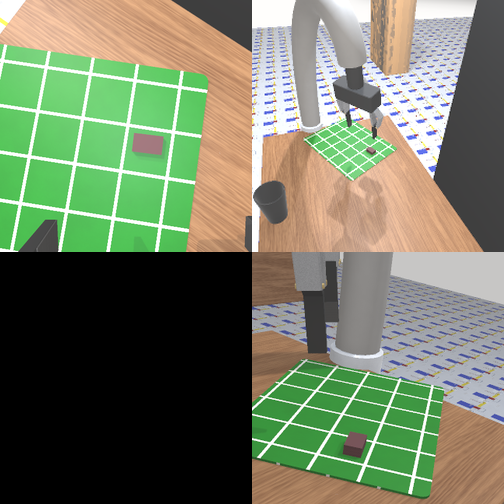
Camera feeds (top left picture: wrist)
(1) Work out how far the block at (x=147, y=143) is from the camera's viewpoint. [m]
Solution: 0.221 metres.
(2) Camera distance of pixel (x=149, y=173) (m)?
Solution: 0.230 metres.
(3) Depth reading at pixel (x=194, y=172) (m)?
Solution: 0.228 metres.
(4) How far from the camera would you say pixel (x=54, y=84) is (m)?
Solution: 0.243 metres.
